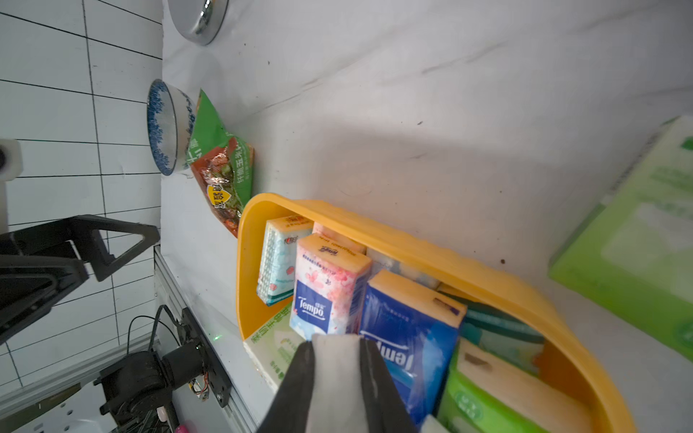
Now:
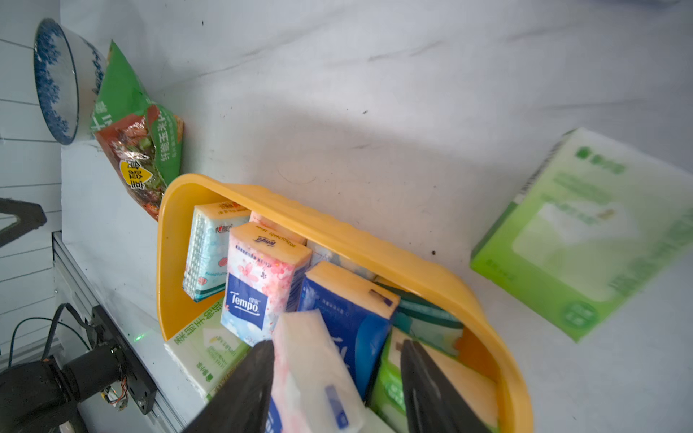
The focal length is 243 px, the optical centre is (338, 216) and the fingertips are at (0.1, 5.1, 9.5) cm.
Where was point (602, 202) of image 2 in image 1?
out of view
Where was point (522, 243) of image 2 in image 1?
[615, 249]
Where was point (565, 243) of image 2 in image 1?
[672, 248]
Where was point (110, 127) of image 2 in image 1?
[201, 158]
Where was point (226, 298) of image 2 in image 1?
[294, 302]
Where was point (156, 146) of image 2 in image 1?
[234, 171]
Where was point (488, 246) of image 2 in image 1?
[570, 253]
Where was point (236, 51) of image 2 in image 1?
[297, 82]
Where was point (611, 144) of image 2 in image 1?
out of view
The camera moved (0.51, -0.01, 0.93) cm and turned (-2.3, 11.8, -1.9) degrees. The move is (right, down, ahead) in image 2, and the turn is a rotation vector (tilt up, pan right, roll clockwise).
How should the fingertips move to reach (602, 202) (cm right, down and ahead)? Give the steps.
Match in image 1: out of view, so can't triangulate
Depth by eye: about 9.6 cm
Right of the camera = (x - centre x) * depth / focal length = (602 - 338) * 9.6 / 243 = 10.4 cm
Down from the camera = (y - centre y) * depth / focal length = (202 - 216) * 9.6 / 243 = -0.6 cm
Offset = (right, down, depth) - fingertips = (10.4, -0.6, 9.6) - (0.1, 5.1, 9.5) = (10.3, -5.7, 0.1) cm
Is that point where the fingertips would close? no
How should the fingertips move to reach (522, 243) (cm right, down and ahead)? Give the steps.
Match in image 1: (615, 249)
Lens distortion: small
Corrected for the turn = (615, 249) rotated by (2.3, -11.8, 1.9) degrees = (519, 241)
Disparity in x = 519 - 522 = -3 px, too small to triangulate
Depth by eye: about 11.0 cm
Right of the camera = (x - centre x) * depth / focal length = (522 - 338) * 11.0 / 243 = 8.3 cm
Down from the camera = (y - centre y) * depth / focal length = (243 - 216) * 11.0 / 243 = 1.2 cm
Offset = (right, down, depth) - fingertips = (8.3, 1.2, 11.0) - (0.1, 5.1, 9.5) = (8.2, -3.9, 1.5) cm
Is that point where the fingertips would close? no
